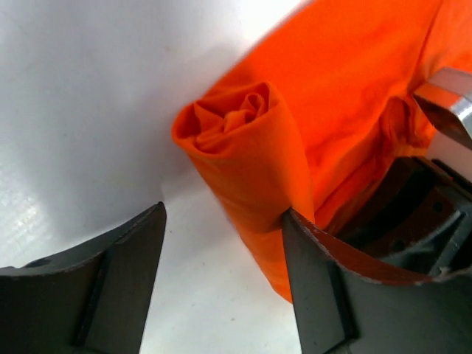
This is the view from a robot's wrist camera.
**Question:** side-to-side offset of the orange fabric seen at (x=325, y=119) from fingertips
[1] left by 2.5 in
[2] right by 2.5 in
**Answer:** [2]

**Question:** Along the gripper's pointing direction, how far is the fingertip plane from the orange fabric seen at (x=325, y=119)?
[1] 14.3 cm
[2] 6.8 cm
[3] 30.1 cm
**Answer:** [2]

